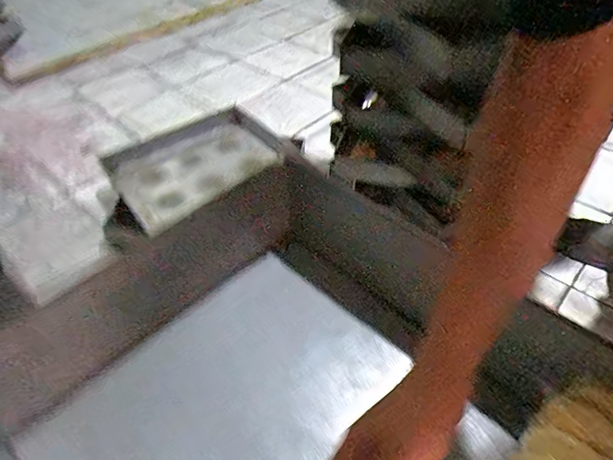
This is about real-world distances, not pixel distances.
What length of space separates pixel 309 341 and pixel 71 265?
0.696 metres

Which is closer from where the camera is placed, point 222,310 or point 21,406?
point 21,406

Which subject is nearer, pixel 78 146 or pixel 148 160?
pixel 148 160

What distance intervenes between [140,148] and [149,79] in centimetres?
59.5

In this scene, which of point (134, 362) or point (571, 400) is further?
point (134, 362)

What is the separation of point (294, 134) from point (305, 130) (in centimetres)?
3.7

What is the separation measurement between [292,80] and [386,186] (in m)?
0.993

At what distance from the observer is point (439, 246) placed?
875mm

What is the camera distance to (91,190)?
1324mm

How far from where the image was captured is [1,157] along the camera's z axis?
1302 mm

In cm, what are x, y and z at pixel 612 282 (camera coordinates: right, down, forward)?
(67.4, 11.5, 95.3)

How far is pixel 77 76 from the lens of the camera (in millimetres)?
1783

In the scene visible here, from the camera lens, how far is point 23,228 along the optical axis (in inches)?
43.97

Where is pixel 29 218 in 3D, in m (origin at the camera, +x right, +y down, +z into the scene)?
(-0.726, -0.029, 1.134)

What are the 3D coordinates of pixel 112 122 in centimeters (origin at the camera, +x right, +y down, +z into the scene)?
(-69.8, -38.4, 155.2)

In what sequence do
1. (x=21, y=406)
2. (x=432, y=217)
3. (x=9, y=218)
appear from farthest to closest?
(x=9, y=218)
(x=432, y=217)
(x=21, y=406)

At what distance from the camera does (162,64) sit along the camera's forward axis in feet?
5.787

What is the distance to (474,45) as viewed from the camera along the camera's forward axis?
70.7 centimetres

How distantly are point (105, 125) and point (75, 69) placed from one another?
0.395 m

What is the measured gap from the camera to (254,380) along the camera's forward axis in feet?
2.078

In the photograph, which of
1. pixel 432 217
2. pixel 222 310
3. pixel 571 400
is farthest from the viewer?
pixel 432 217

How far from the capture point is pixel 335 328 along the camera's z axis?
676 millimetres

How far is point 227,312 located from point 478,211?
529 millimetres
